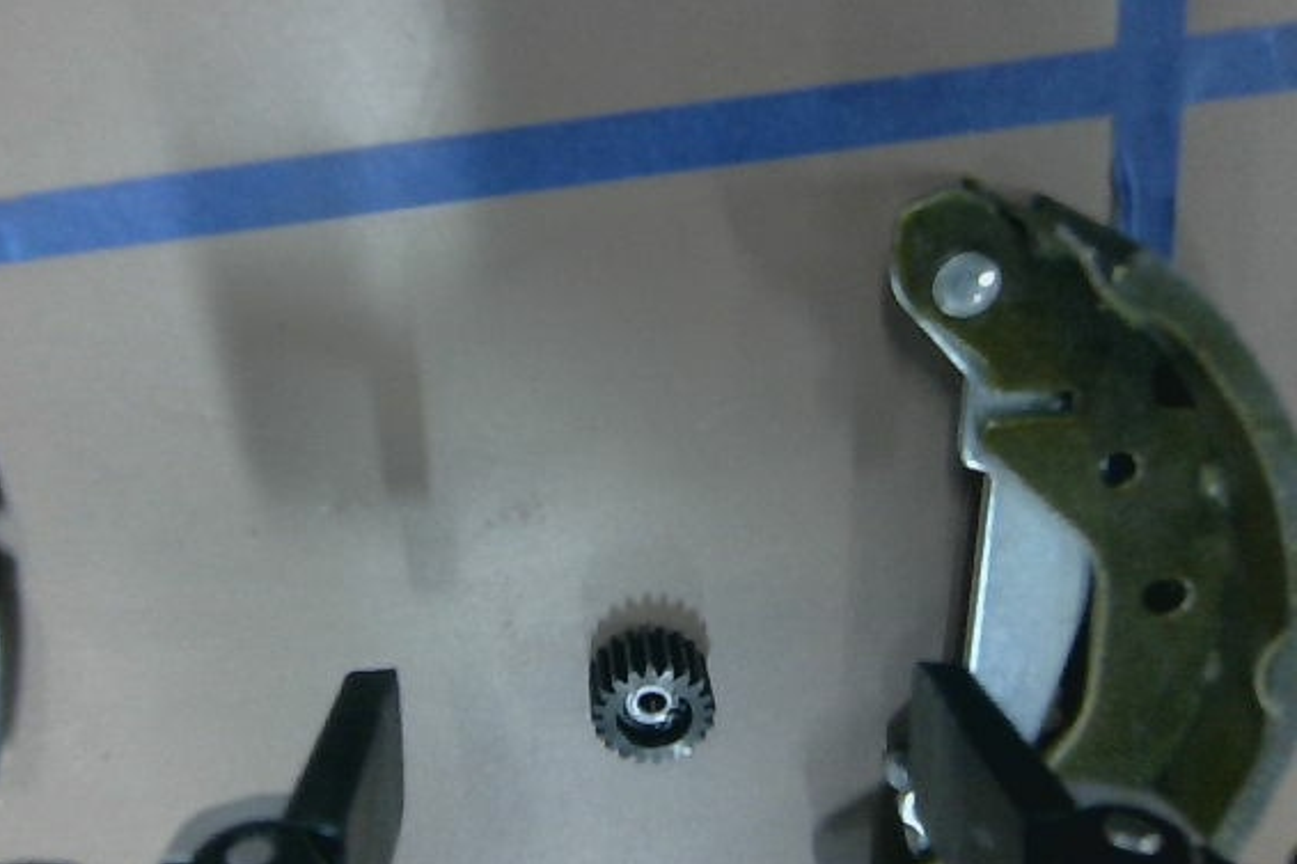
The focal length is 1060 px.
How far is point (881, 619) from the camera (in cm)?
18.9
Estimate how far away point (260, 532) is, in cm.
17.9
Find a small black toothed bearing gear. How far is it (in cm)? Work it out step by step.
Pixel: (651, 707)
Edge pixels: (651, 626), (651, 759)
Apparent size = 759 − 626 = 133 px
Real size ≈ 2.2 cm
Distance = focal length × real size ÷ apparent size = 1060 × 2.2 ÷ 133 = 17.5 cm
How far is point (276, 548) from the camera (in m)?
0.180
